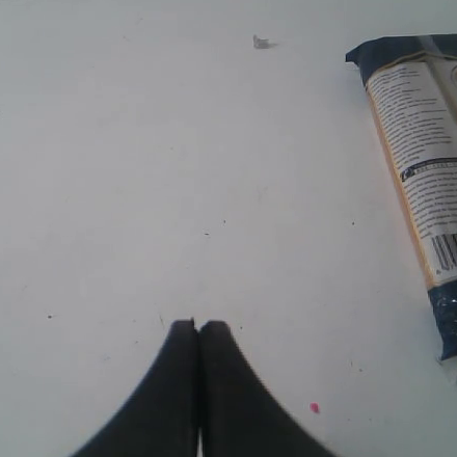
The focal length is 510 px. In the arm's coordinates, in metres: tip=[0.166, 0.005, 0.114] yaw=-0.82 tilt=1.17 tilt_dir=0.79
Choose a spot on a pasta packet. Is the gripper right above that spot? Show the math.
Pasta packet: at (453, 170)
Going straight down, the gripper lands: below the picture
Gap right in the picture ≈ 0.153 m
Gap up in the picture ≈ 0.189 m
Picture right, in the arm's axes = (cos(yaw), sin(yaw)) = (cos(-0.82), sin(-0.82)) = (0.682, -0.731)
Picture up, in the arm's axes = (-sin(yaw), cos(yaw)) = (0.731, 0.682)
Move = gap right * picture right + gap up * picture up = 0.153 * (0.682, -0.731) + 0.189 * (0.731, 0.682) = (0.243, 0.017) m
Target = tip + move = (0.166, 0.005) + (0.243, 0.017) = (0.409, 0.022) m
Distance to move = sqrt(0.243^2 + 0.017^2) = 0.244 m
Lined up (within 0.02 m)? 0.244 >= 0.02, so no
